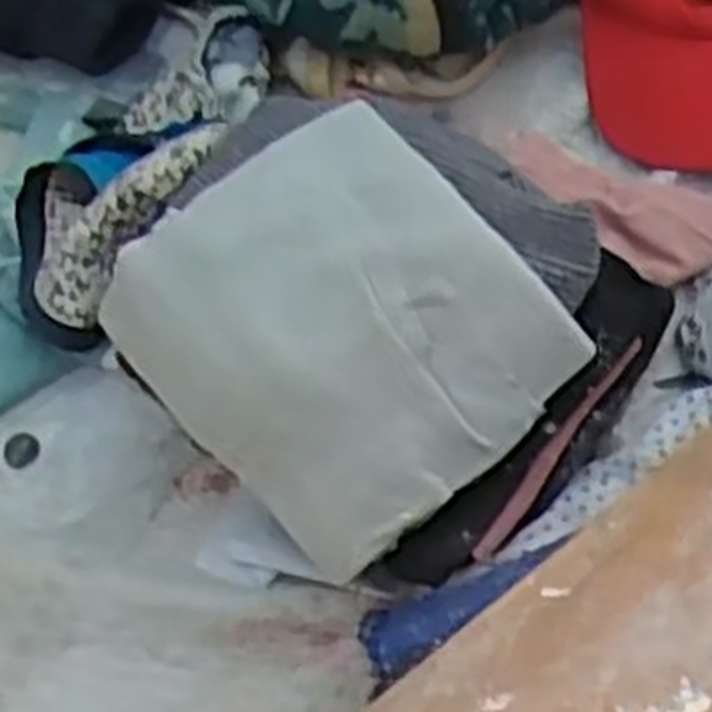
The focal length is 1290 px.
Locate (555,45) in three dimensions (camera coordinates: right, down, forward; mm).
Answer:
(148, -231, 935)

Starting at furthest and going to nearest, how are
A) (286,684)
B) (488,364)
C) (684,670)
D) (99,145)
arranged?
(99,145) → (286,684) → (488,364) → (684,670)

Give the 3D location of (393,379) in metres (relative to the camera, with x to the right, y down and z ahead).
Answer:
(0.020, 0.012, 0.687)

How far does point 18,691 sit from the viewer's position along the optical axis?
2.546 feet

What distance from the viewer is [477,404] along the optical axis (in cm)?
68.8

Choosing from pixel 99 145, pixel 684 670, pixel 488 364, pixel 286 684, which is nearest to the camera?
pixel 684 670

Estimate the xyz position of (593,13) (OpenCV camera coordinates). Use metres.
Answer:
(0.176, -0.255, 0.932)

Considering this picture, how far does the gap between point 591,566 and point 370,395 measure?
22.7 centimetres

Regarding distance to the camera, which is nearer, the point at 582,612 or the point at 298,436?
the point at 582,612

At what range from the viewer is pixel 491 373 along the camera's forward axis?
0.687 m

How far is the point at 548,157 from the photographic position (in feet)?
2.945

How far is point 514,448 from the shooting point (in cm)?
70.9

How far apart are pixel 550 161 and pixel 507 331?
0.254 m

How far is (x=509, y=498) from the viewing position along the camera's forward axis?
0.731 metres

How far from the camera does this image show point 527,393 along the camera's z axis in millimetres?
691

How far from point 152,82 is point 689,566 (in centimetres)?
56.2

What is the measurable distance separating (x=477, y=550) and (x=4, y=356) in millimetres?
336

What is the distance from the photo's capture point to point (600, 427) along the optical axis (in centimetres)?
77.7

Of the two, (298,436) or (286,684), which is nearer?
(298,436)

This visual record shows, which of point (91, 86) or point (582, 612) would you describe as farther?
point (91, 86)

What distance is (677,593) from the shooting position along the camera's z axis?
476 millimetres

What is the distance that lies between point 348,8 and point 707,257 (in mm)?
296

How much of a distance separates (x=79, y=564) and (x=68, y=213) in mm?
229
